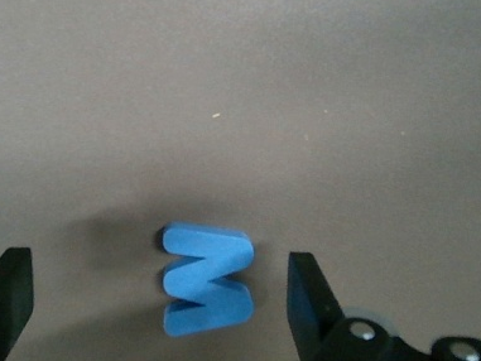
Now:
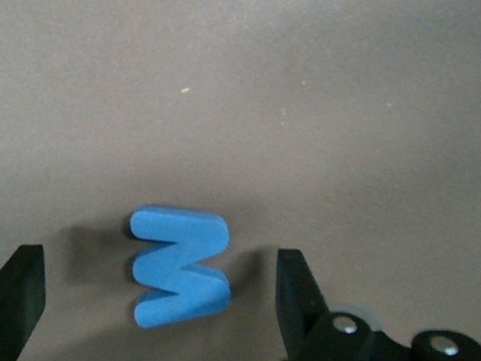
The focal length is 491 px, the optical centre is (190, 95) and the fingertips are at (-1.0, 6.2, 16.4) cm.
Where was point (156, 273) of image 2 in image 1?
[185, 286]
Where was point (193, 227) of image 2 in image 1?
[220, 243]
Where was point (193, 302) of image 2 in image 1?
[219, 313]
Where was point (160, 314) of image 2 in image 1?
[188, 324]
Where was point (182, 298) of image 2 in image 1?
[208, 309]
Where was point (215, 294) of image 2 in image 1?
[239, 306]
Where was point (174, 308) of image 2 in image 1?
[201, 318]
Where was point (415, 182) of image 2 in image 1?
[422, 183]
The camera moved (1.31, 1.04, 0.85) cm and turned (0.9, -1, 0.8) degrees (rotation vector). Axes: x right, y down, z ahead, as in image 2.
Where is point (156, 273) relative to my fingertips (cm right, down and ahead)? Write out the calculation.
In image 1: (185, 286)
Lens distortion: small
With the camera's turn undone = (185, 286) rotated by (-0.9, 1, -0.8) degrees = (196, 295)
Disparity in x = 196 - 156 = 40 px
Pixels from centre = 196 - 190 = 6 px
Depth = (focal length * move right - pixels from centre * move ahead) / disparity = (491 * 1.31 - 6 * 0.85) / 40 = (643.21 - 5.1) / 40 = 638.11 / 40 = 16.0 cm
Right of the camera = (x - centre x) * depth / focal length = (156 - 190) * 16.0 / 491 = -1.1 cm
Down from the camera = (y - centre y) * depth / focal length = (273 - 95) * 16.0 / 491 = 5.8 cm
Offset = (right, down, depth) - fingertips = (-1.1, 5.8, 16.0) - (-1.0, 6.2, 16.4) = (-0.1, -0.4, -0.4) cm
Between the fingers? yes
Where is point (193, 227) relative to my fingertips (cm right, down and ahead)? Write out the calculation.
In image 1: (220, 243)
Lens distortion: small
With the camera's turn undone = (220, 243) rotated by (-0.9, 1, -0.8) degrees = (231, 251)
Disparity in x = 231 - 193 = 38 px
Pixels from centre = 231 - 190 = 41 px
Depth = (focal length * move right - pixels from centre * move ahead) / disparity = (491 * 1.31 - 41 * 0.85) / 38 = (643.21 - 34.85) / 38 = 608.36 / 38 = 16.0 cm
Right of the camera = (x - centre x) * depth / focal length = (193 - 190) * 16.0 / 491 = 0.1 cm
Down from the camera = (y - centre y) * depth / focal length = (227 - 95) * 16.0 / 491 = 4.3 cm
Offset = (right, down, depth) - fingertips = (0.1, 4.3, 16.0) - (-1.0, 6.2, 16.4) = (1.1, -1.9, -0.4) cm
Between the fingers? no
